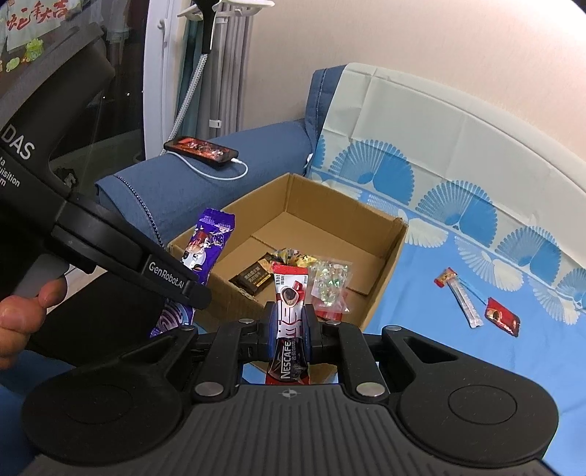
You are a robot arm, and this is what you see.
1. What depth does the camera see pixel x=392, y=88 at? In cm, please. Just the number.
68.6
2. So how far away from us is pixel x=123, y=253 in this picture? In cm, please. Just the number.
9.7
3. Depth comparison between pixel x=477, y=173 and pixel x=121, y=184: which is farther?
pixel x=477, y=173
